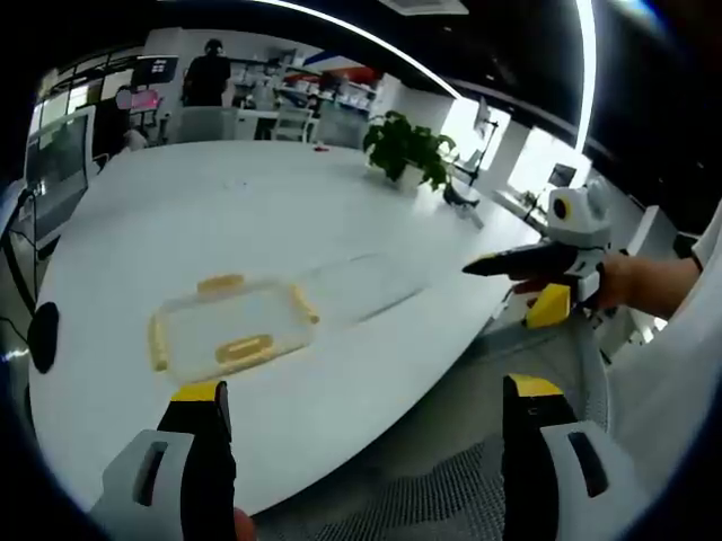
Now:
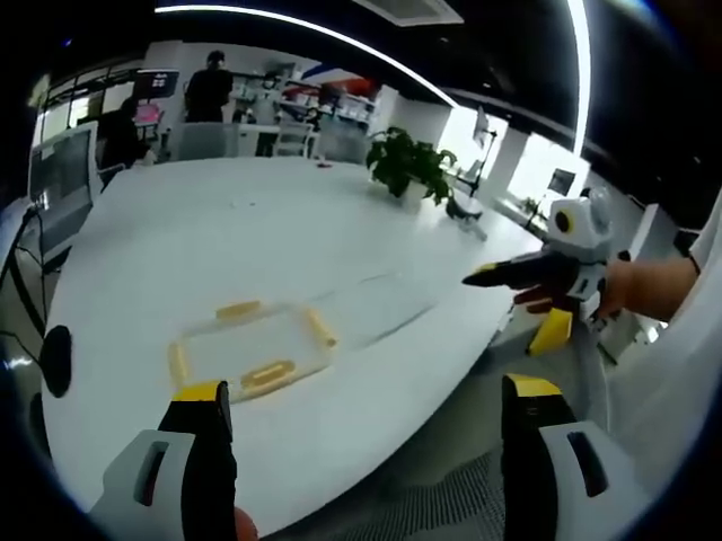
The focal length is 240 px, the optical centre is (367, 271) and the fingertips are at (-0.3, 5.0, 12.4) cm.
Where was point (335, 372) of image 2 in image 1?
[319, 350]
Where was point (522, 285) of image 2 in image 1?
[521, 276]
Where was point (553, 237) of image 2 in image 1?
[551, 226]
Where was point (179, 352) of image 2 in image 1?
[158, 324]
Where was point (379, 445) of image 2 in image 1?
[364, 431]
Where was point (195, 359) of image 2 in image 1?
[174, 333]
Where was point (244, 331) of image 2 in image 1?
[224, 306]
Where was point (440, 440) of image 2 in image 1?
[427, 426]
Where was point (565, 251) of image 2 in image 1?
[563, 239]
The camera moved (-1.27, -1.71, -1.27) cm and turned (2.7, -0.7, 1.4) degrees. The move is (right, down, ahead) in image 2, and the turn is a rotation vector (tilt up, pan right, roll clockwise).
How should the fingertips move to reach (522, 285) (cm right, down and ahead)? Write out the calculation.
Same point in image 1: (521, 276)
Lens distortion: too large to triangulate
Estimated depth ≈ 25.8 cm
Right of the camera ≈ 19.8 cm
Down from the camera ≈ 1.8 cm
Offset = (right, down, depth) − fingertips = (19.8, 1.8, 25.8) − (-0.3, 5.0, 12.4) = (20.1, -3.2, 13.4) cm
If I closed now, would that point be between the fingertips? no
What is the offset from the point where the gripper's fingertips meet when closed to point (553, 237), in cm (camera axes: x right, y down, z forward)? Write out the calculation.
Same point in image 1: (551, 226)
Lens distortion: too large to triangulate
Estimated depth ≈ 21.7 cm
Right of the camera ≈ 21.9 cm
Down from the camera ≈ -4.0 cm
Offset = (right, down, depth) − fingertips = (21.9, -4.0, 21.7) − (-0.3, 5.0, 12.4) = (22.2, -9.0, 9.3) cm
If I closed now, would that point be between the fingertips? no
